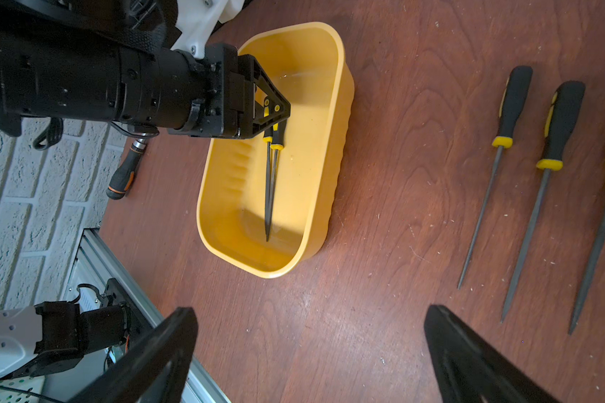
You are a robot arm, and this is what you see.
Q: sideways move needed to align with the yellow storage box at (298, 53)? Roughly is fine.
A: 2 cm to the left
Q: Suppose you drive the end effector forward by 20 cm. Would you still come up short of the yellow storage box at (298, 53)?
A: Yes
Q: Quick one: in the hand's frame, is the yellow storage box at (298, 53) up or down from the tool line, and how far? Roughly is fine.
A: 9 cm up
